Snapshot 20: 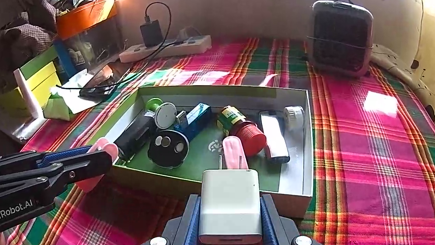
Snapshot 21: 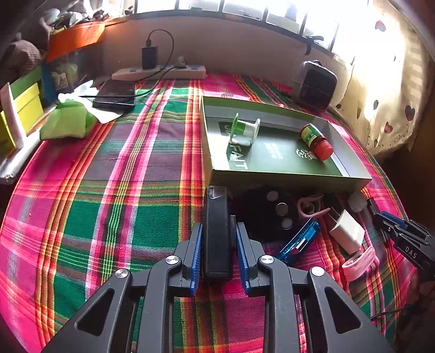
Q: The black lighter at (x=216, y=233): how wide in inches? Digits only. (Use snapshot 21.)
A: 0.7
